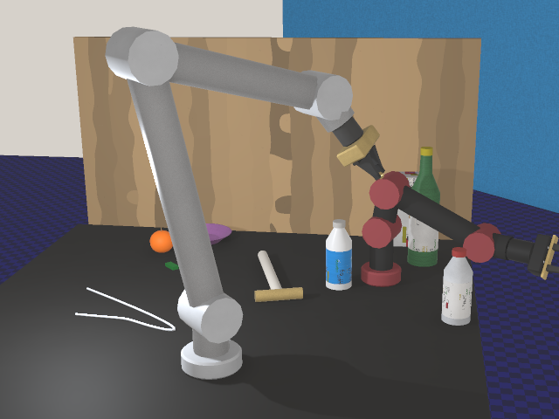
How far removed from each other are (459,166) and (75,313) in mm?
1141

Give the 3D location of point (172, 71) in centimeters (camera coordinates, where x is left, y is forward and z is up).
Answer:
(17.7, 140.2, 22.9)

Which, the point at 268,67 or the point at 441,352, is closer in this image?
the point at 268,67

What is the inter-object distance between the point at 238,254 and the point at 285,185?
1.074 ft

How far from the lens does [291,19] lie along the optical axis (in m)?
7.17

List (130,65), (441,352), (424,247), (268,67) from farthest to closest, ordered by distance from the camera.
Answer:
(424,247) → (441,352) → (268,67) → (130,65)

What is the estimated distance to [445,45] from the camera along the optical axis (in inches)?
90.43

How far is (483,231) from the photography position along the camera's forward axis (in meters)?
1.97

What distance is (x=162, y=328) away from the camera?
1.81 m

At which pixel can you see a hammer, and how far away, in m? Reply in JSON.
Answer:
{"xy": [274, 285], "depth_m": 1.982}

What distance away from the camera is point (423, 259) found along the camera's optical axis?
84.45 inches

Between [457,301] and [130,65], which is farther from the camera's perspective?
[457,301]

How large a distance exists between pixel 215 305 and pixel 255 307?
1.195ft

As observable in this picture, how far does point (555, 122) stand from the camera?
520.2 cm

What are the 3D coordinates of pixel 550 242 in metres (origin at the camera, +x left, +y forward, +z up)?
(-0.608, 1.898, -0.073)

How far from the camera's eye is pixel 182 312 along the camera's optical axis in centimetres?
161.5

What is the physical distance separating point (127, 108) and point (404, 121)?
2.674 feet

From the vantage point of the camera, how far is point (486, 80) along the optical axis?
5.58 m
